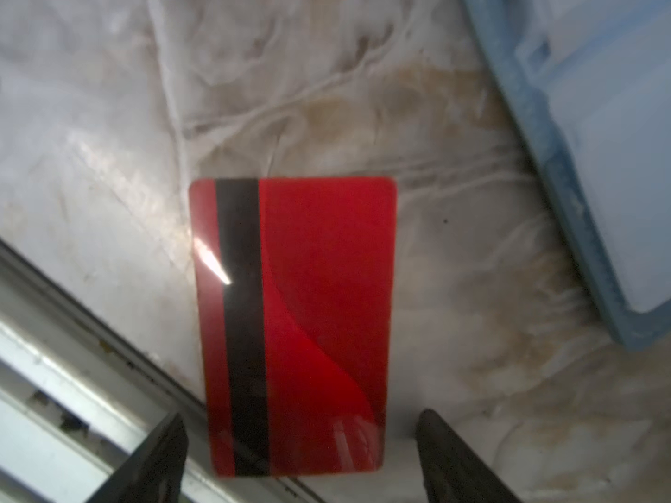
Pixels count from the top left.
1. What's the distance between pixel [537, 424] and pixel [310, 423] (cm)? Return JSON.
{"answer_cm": 7.3}
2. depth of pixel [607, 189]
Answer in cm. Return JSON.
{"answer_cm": 8.8}
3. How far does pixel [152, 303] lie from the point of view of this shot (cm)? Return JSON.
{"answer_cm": 8.2}
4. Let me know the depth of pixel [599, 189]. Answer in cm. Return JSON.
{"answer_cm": 8.7}
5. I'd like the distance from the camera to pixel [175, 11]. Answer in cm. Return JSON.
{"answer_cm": 6.9}
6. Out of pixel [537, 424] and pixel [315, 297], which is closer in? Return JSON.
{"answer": "pixel [315, 297]"}
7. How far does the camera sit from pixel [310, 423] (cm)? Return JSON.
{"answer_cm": 9.4}
